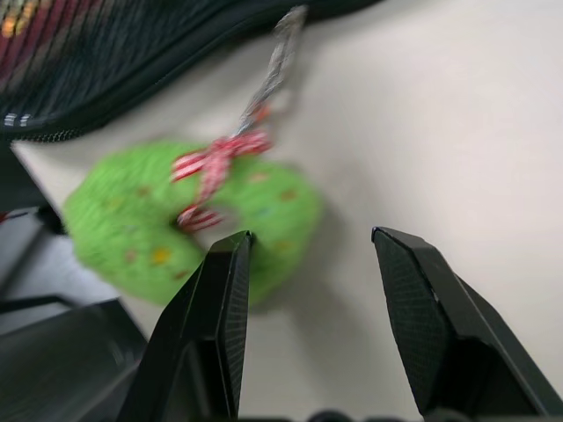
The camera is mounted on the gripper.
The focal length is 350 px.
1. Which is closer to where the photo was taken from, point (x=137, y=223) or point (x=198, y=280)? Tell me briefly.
Looks like point (x=198, y=280).
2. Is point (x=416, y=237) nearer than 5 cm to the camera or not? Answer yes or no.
no
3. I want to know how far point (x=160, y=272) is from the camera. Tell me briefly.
10.5 cm or so.
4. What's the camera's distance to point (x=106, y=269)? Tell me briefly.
10.8 cm from the camera.
